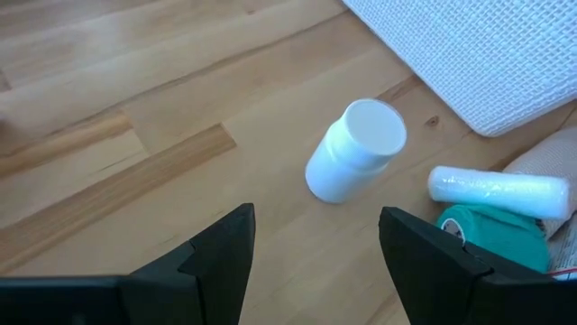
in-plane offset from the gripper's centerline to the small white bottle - 2.2 centimeters to the right, then 1.3 centimeters up.
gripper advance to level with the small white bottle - 4.5 centimeters.
